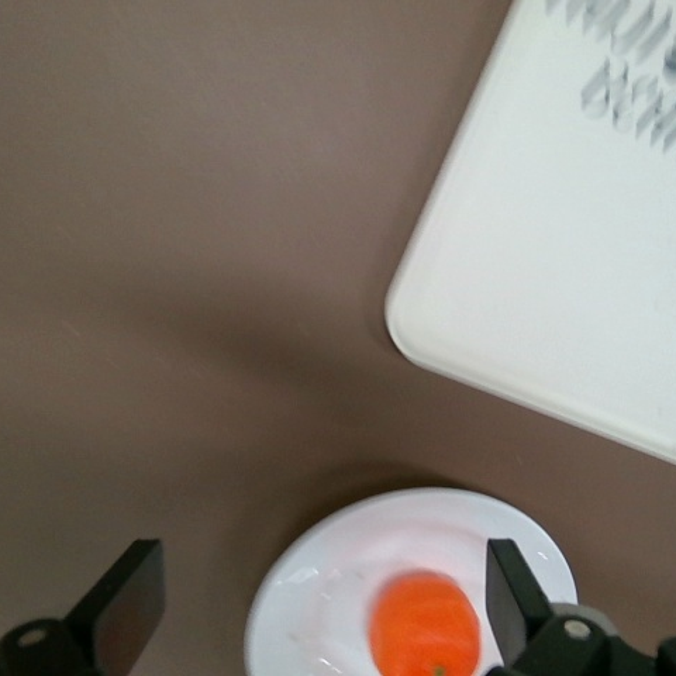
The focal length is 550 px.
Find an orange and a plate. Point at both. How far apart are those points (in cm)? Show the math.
Orange: pixel (426, 627), depth ≈ 34.4 cm
Plate: pixel (314, 600), depth ≈ 37.6 cm
Difference across the image ≈ 7.3 cm
Depth difference = 37.6 - 34.4 = 3.2 cm
Straight-line distance = sqrt(difference across the image^2 + depth difference^2) = sqrt(7.3^2 + 3.2^2) = 8.0 cm
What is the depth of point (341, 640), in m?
0.390
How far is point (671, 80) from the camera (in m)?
0.328
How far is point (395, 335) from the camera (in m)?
0.340
